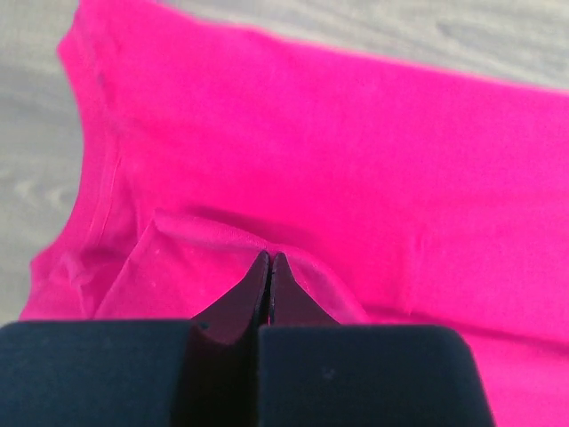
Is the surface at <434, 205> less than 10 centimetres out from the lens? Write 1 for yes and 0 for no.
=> 0
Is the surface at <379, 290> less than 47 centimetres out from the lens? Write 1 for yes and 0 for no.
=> 1
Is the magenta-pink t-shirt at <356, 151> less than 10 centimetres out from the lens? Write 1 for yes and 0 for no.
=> 0
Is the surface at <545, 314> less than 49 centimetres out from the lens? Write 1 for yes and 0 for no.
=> 1
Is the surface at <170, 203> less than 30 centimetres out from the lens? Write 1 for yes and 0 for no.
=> 1
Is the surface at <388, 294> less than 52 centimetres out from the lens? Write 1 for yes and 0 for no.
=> 1
